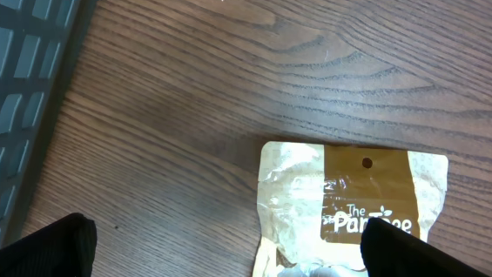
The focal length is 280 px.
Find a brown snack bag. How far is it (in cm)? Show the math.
Position in the image: (331, 186)
Edges: (258, 213), (431, 225)
Size in the image = √((431 − 258)² + (225 − 213)²) = 173 px
Actual size ≈ 12.4 cm
Distance from the camera = focal length × actual size ÷ size in the image = 280 × 12.4 ÷ 173 = 20.1 cm
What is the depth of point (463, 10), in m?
0.209
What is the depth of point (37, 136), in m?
0.214
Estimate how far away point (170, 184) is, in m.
0.243
